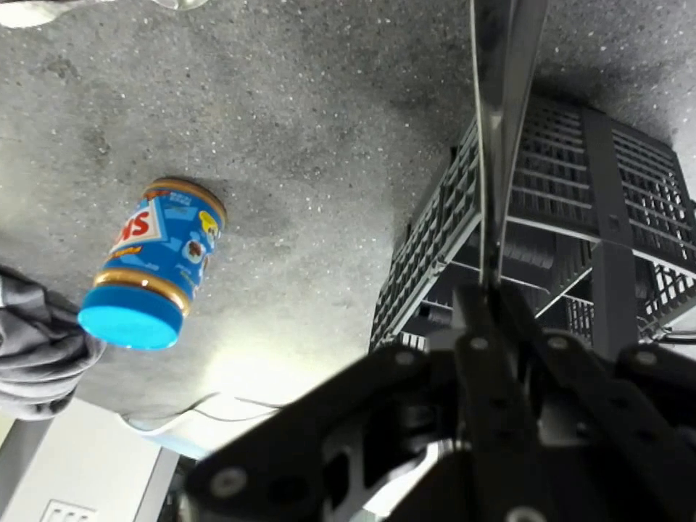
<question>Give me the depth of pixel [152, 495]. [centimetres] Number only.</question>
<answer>201.9</answer>
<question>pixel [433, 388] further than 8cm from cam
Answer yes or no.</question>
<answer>Yes.</answer>
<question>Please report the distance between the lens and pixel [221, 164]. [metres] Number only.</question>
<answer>0.444</answer>
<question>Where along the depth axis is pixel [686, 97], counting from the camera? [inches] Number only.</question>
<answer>12.5</answer>
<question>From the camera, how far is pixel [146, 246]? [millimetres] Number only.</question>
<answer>424</answer>
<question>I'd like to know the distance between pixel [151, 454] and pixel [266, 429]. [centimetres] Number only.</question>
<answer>217.5</answer>
